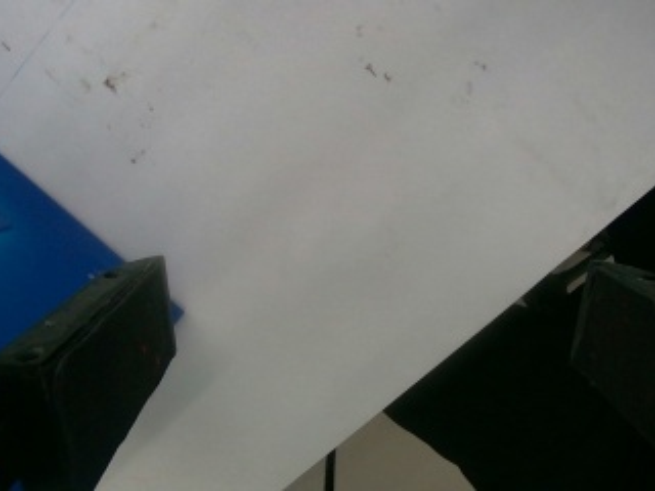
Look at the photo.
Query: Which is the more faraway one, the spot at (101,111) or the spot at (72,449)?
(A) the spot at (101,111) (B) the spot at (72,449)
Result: A
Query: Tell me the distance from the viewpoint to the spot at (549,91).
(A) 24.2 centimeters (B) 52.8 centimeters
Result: A
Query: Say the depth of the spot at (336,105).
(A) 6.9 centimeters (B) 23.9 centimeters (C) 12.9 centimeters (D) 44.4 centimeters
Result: B
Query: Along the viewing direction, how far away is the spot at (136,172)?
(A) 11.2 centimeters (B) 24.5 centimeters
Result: B
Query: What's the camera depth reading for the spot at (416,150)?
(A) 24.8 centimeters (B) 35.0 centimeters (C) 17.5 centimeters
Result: A
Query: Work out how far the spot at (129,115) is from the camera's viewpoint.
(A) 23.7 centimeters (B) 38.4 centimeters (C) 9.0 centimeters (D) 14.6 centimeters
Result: A
